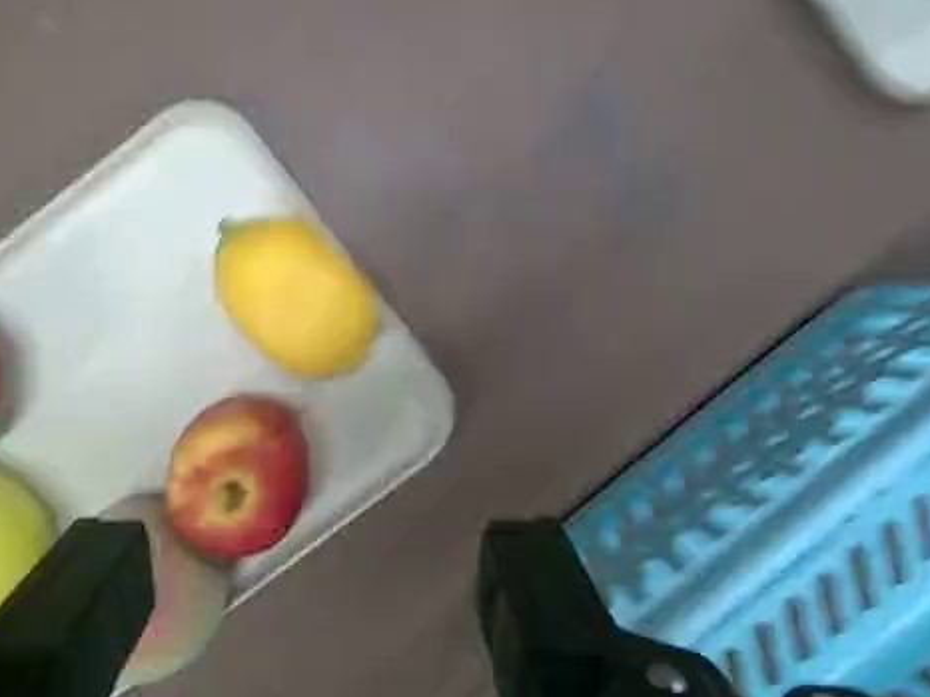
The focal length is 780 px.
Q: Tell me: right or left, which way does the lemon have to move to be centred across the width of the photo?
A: right
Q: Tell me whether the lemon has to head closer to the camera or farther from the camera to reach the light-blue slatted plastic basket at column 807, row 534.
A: closer
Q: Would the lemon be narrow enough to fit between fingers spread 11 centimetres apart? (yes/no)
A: Yes
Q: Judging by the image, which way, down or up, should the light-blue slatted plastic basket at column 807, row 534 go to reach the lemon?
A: up
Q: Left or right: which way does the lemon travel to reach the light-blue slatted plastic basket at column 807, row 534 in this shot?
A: right
